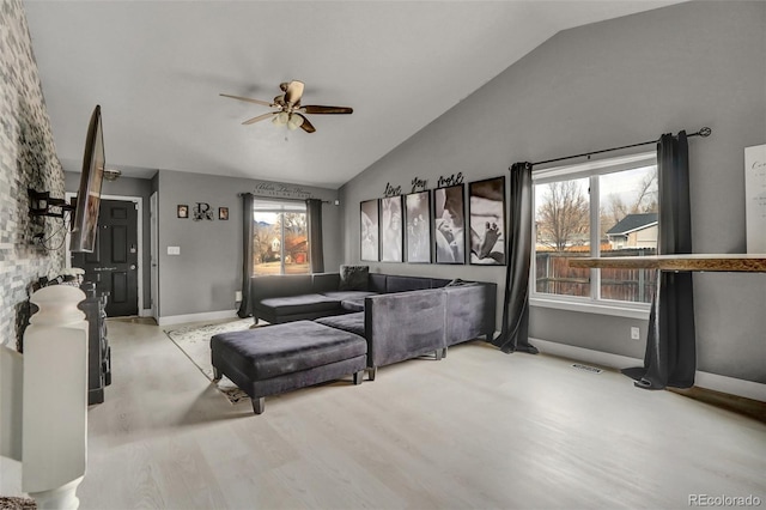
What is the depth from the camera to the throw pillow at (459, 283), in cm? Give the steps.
Edge pixels: (447, 283), (474, 281)
Real size parallel to the image plane ≈ 34.0 cm
Size in the image = √((474 - 447)² + (283 - 281)²) = 27 px
Focal length ≈ 370 px
Depth = focal length · real size / size in the image = 370 · 34.0 / 27 = 465.9 cm
